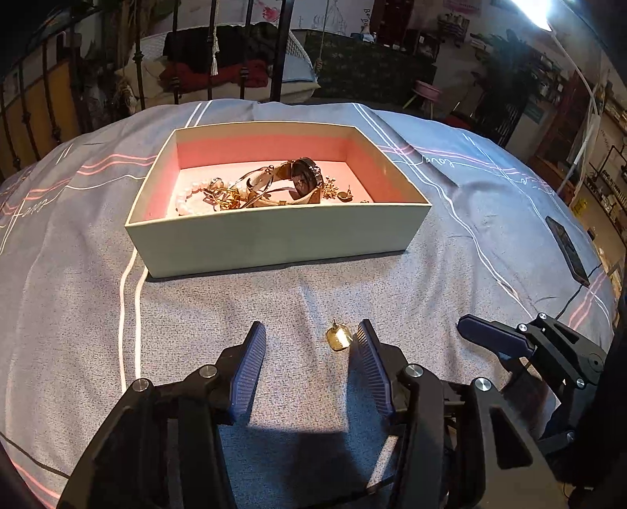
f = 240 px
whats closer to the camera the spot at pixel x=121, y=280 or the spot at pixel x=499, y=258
the spot at pixel x=121, y=280

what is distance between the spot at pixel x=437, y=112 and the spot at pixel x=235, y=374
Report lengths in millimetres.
approximately 3410 mm

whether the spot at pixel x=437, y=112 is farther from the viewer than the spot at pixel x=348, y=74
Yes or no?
yes

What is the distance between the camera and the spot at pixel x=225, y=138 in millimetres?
approximately 212 mm

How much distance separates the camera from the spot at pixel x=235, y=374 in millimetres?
approximately 74 mm

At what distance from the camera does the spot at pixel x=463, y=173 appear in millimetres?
approximately 296 mm

